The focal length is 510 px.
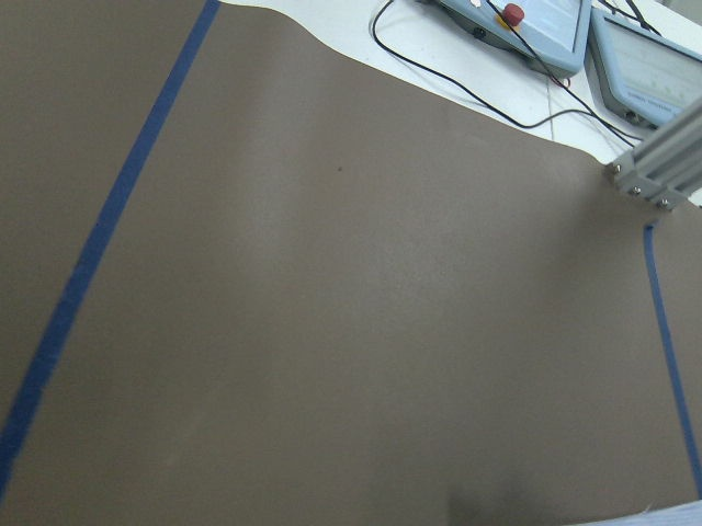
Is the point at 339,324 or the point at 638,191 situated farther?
the point at 638,191

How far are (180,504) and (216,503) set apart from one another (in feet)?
0.06

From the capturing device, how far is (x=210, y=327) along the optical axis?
0.936ft

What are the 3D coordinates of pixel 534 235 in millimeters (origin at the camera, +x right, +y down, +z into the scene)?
(137, -23, 381)

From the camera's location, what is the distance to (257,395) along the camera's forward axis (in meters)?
0.27

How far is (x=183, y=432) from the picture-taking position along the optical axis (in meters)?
0.26

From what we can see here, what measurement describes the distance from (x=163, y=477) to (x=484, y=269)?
234mm

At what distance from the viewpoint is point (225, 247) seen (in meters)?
0.31

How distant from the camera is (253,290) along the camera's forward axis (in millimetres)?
303

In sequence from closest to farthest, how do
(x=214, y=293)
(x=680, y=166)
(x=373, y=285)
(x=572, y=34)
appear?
1. (x=214, y=293)
2. (x=373, y=285)
3. (x=680, y=166)
4. (x=572, y=34)

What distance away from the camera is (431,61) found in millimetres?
498

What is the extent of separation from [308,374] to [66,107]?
235 millimetres

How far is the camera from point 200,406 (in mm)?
264

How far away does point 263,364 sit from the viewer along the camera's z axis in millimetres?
283

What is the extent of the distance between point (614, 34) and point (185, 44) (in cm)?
56.1

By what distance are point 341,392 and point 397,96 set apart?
0.829 feet

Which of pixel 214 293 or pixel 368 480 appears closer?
pixel 368 480

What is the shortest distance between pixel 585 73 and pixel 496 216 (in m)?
0.34

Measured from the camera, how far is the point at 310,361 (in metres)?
0.29

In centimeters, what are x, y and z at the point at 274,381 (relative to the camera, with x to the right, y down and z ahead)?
(-4.2, 6.4, 28.0)

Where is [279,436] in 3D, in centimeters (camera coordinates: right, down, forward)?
(-3.8, 8.9, 26.7)

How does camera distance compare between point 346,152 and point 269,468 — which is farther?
point 346,152

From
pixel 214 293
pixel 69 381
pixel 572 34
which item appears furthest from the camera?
pixel 572 34
